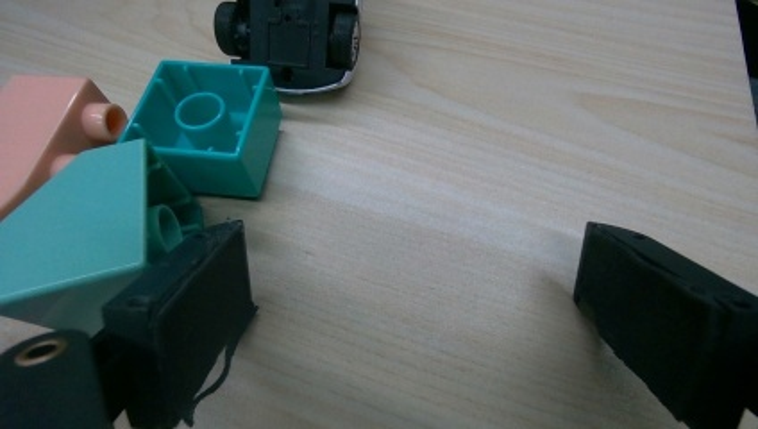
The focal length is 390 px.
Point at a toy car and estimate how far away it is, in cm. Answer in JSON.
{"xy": [290, 40], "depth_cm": 11.7}
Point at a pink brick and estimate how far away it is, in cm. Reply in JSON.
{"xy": [43, 126], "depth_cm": 8.8}
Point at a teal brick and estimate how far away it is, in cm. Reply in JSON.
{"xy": [77, 238], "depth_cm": 7.4}
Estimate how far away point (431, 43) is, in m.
0.148
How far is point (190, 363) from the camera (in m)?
0.064
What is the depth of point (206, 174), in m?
0.103
